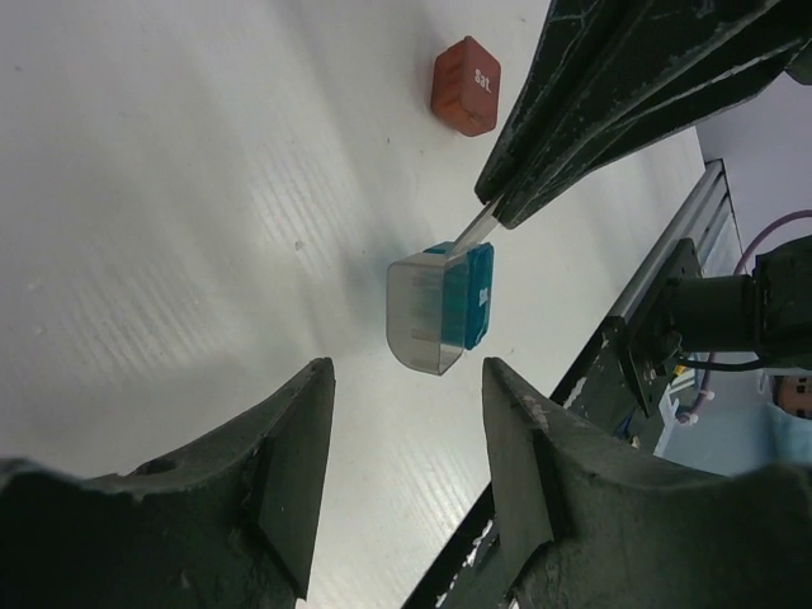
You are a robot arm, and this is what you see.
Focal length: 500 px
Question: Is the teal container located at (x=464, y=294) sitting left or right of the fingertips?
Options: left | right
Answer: right

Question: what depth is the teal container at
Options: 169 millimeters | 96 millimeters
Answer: 169 millimeters

